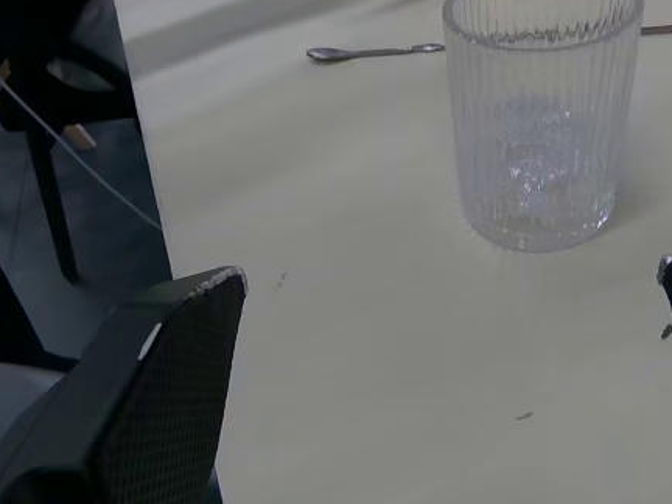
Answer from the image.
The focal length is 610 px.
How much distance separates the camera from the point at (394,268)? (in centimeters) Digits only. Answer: 25.4
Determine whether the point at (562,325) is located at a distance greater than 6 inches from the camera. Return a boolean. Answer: true
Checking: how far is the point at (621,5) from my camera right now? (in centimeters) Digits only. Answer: 20.3
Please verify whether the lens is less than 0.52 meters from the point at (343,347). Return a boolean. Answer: true
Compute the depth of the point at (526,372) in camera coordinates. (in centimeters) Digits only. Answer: 20.9
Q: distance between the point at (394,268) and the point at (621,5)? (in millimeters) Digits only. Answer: 130
